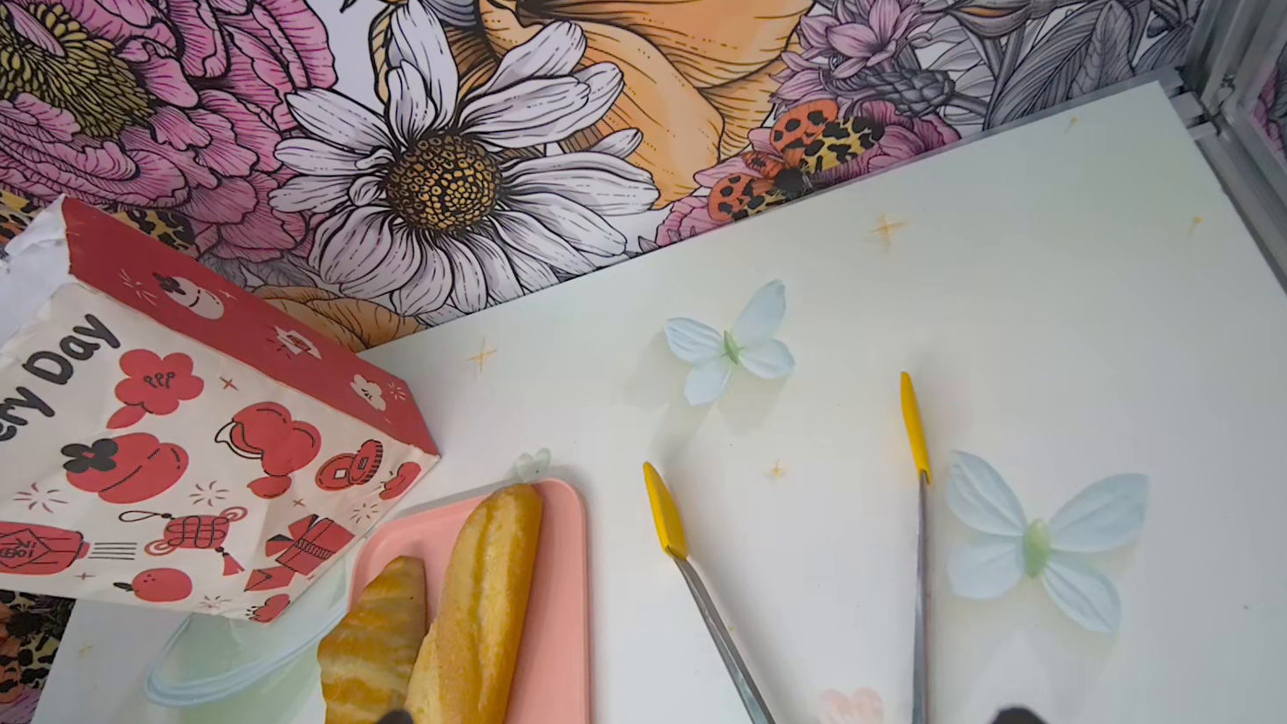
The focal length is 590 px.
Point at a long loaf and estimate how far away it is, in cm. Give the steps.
Pixel: (467, 653)
Edges: (425, 636), (517, 655)
Apparent size = sqrt((517 - 425)^2 + (655 - 636)^2) = 94 px
True size ≈ 6.4 cm
Depth = focal length * true size / apparent size = 590 * 6.4 / 94 = 40.2 cm
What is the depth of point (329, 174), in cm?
44.8
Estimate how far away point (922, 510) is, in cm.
35.2
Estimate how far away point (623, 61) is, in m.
0.401
